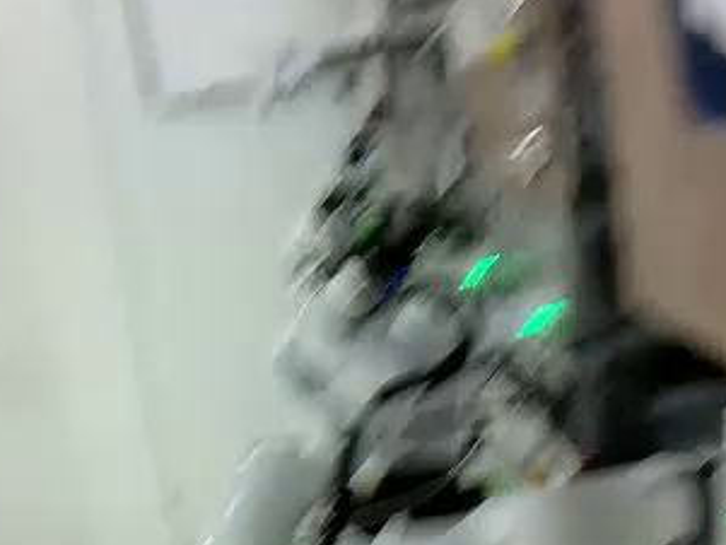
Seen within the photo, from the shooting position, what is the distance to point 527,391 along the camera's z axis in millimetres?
2531

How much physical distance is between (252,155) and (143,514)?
7.631 ft

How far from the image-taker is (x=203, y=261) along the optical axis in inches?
199.31

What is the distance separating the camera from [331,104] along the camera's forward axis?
16.637 ft

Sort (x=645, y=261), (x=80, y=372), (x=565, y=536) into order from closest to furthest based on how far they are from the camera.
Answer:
(x=565, y=536), (x=645, y=261), (x=80, y=372)

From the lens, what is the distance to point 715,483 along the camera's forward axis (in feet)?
3.206

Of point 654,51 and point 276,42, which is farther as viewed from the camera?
point 276,42

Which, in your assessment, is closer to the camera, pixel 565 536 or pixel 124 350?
pixel 565 536

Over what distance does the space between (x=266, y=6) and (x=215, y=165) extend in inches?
39.96

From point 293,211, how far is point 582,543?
14.080 feet

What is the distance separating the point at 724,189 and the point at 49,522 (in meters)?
5.177

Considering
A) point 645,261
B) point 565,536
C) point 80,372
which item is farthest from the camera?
point 80,372

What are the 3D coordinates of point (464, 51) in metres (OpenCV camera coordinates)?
(0.325, -0.688, 2.672)

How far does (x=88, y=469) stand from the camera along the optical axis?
5125mm

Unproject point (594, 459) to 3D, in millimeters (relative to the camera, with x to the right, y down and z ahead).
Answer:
(614, 474, 2203)

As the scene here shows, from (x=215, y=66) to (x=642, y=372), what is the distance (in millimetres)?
3502

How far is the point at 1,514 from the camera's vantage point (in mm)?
5095

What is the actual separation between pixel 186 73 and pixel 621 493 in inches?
178.25

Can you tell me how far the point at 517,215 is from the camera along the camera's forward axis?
2.491 meters

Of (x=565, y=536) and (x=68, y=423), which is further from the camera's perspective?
(x=68, y=423)

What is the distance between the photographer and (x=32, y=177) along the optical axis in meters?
4.896

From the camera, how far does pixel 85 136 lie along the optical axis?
193.52 inches

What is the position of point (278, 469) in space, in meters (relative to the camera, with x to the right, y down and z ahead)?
(-0.107, 0.253, 1.104)
